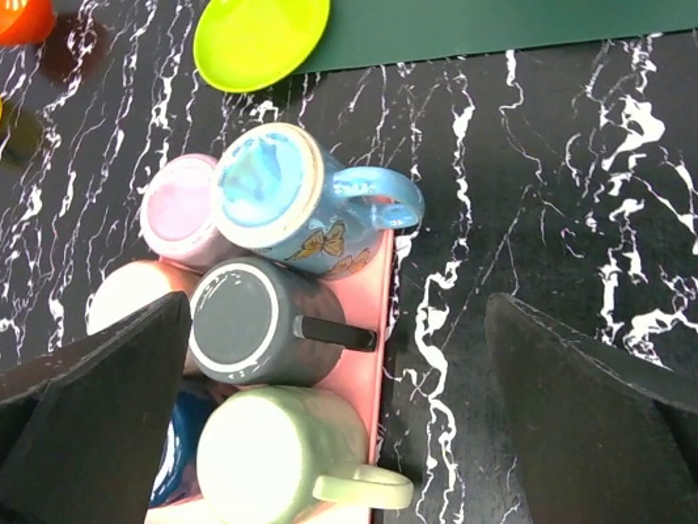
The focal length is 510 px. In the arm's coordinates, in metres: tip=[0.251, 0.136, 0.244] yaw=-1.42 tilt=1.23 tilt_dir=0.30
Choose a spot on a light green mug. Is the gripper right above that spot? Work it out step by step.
Light green mug: at (282, 449)
Going straight down, the gripper lands at: (474, 364)
Gap right in the picture: about -0.098 m
Gap up in the picture: about -0.051 m
Picture right, in the arm's axes = (cos(yaw), sin(yaw)) = (cos(-1.42), sin(-1.42)) = (0.150, -0.989)
Picture up, in the arm's axes = (-sin(yaw), cos(yaw)) = (0.989, 0.150)
Move = gap right * picture right + gap up * picture up = -0.098 * (0.150, -0.989) + (-0.051) * (0.989, 0.150) = (-0.065, 0.089) m
Target = tip + move = (0.251, 0.136) + (-0.065, 0.089) = (0.186, 0.225) m
Distance to move = sqrt((-0.065)^2 + 0.089^2) = 0.110 m
Lined up (within 0.02 m)? 0.110 >= 0.02, so no
